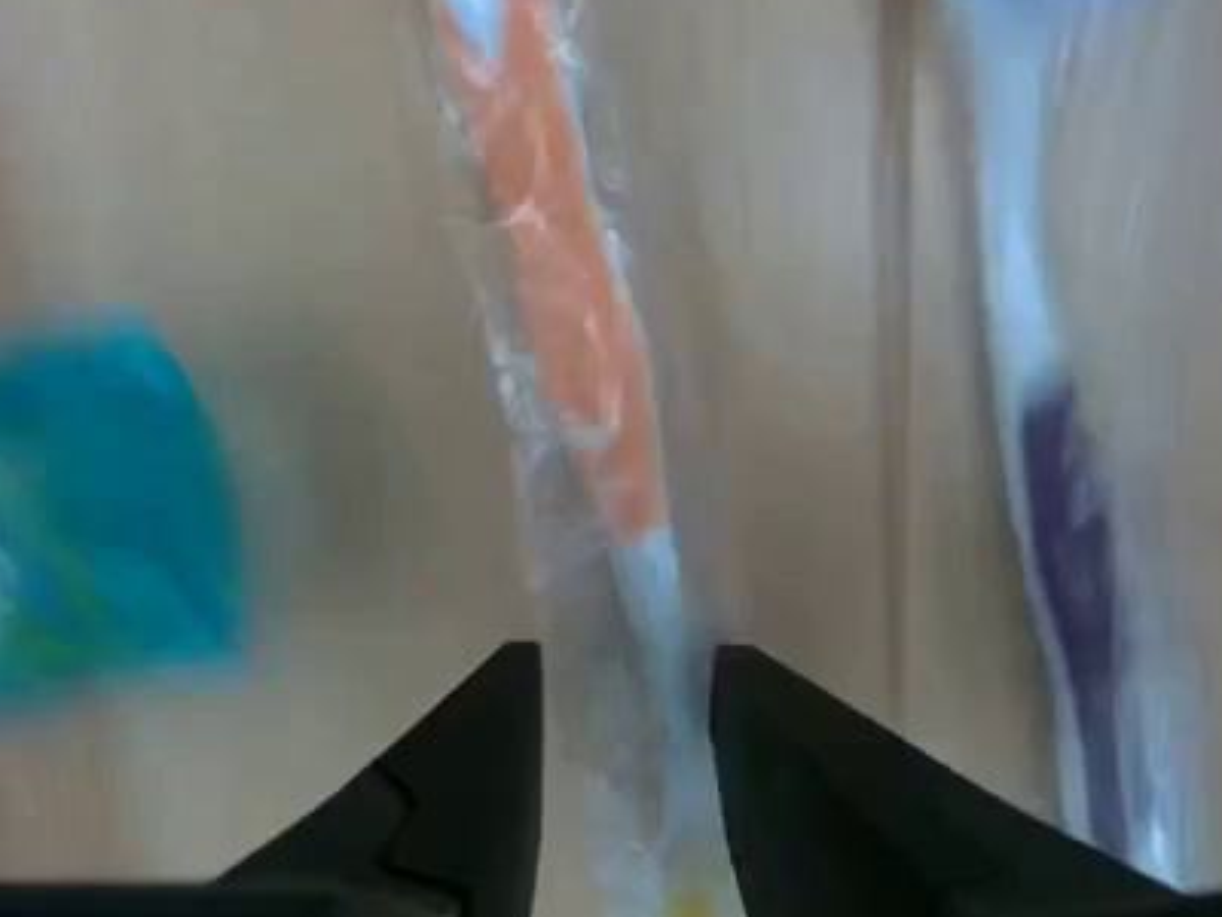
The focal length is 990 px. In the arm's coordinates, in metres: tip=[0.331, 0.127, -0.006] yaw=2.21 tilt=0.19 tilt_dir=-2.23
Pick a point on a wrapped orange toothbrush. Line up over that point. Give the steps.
Wrapped orange toothbrush: pixel (581, 420)
Where the gripper would land: (628, 662)
Gap right in the picture: about -0.006 m
Gap up in the picture: about 0.028 m
Picture right, in the arm's axes = (cos(yaw), sin(yaw)) = (cos(2.21), sin(2.21)) = (-0.597, 0.803)
Picture up, in the arm's axes = (-sin(yaw), cos(yaw)) = (-0.803, -0.597)
Move = gap right * picture right + gap up * picture up = -0.006 * (-0.597, 0.803) + 0.028 * (-0.803, -0.597) = (-0.019, -0.022) m
Target = tip + move = (0.331, 0.127) + (-0.019, -0.022) = (0.312, 0.105) m
Length of the move = sqrt((-0.019)^2 + (-0.022)^2) = 0.029 m
Already lined up (within 0.02 m)? 0.029 >= 0.02, so no
